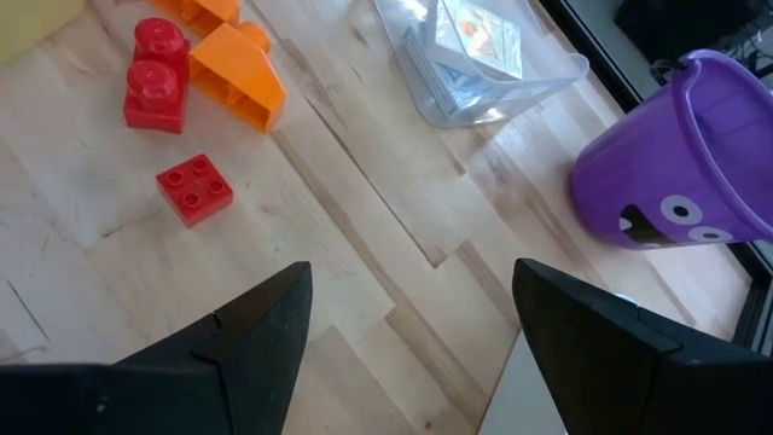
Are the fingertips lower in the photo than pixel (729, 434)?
No.

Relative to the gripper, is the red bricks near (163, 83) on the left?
yes

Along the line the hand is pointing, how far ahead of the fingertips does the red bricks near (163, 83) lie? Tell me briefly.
The red bricks near (163, 83): 144 mm.

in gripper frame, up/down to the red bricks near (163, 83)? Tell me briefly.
Just 47 mm up.

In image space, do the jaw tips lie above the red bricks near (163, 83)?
No.

